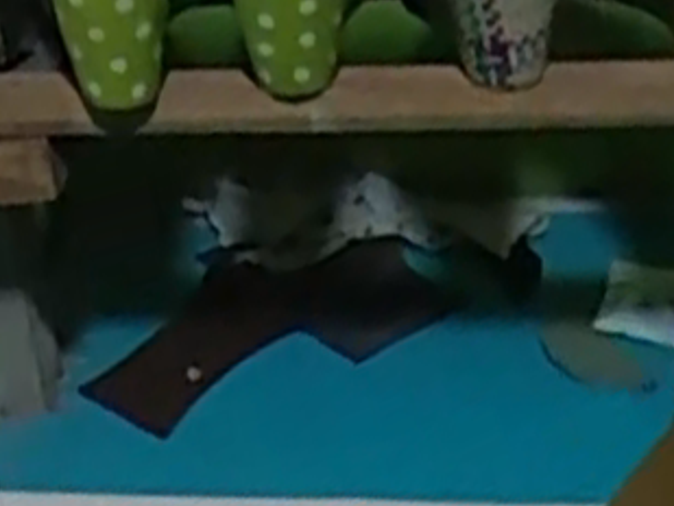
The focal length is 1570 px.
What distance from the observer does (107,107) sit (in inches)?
28.17

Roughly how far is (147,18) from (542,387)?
36.8 centimetres

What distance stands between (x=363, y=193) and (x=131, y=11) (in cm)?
41.0

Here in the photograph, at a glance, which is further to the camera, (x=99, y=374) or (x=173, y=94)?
(x=99, y=374)

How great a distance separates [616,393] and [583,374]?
2.4cm

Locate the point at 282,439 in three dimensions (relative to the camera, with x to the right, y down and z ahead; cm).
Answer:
(-3.2, 10.8, 91.4)

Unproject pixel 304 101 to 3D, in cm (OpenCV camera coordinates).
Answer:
(-1.5, -6.9, 71.5)

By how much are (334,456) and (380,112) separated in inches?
9.77

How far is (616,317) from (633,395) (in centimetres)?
6.4

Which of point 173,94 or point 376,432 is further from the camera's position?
point 376,432

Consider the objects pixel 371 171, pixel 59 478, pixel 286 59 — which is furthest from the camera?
pixel 371 171

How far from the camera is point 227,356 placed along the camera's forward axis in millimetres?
949

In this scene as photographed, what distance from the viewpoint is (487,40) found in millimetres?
690

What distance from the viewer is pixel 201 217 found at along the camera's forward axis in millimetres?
1075

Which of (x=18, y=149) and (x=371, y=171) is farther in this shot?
(x=371, y=171)

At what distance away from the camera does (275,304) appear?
0.989m

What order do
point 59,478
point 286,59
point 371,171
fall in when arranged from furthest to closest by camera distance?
point 371,171 > point 59,478 > point 286,59

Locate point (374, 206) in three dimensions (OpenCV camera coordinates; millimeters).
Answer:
(25, -32, 1065)

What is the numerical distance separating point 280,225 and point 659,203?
26.4 cm

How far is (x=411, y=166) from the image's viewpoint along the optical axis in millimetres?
1090

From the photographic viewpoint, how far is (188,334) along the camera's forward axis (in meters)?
0.968

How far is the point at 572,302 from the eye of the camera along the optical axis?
980 millimetres

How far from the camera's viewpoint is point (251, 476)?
897 millimetres
